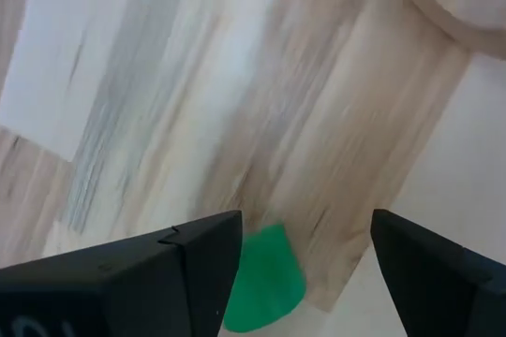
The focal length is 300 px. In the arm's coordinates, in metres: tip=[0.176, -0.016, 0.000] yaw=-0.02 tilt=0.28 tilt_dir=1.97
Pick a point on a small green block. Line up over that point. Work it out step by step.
Small green block: pixel (261, 280)
Spot straight below the gripper: (308, 214)
Gap right in the picture ≈ -0.018 m
Gap up in the picture ≈ -0.023 m
Picture right, in the arm's axes = (cos(yaw), sin(yaw)) = (cos(-0.02), sin(-0.02)) = (1.000, -0.020)
Picture up, in the arm's axes = (-sin(yaw), cos(yaw)) = (0.020, 1.000)
Move = gap right × picture right + gap up × picture up = -0.018 × (1.000, -0.020) + (-0.023) × (0.020, 1.000) = (-0.018, -0.023) m
Goal = tip + move = (0.176, -0.016) + (-0.018, -0.023) = (0.158, -0.039) m
Distance to move = √((-0.018)² + (-0.023)²) = 0.029 m
Lined up already (within 0.02 m)? 0.029 ≥ 0.02, so no
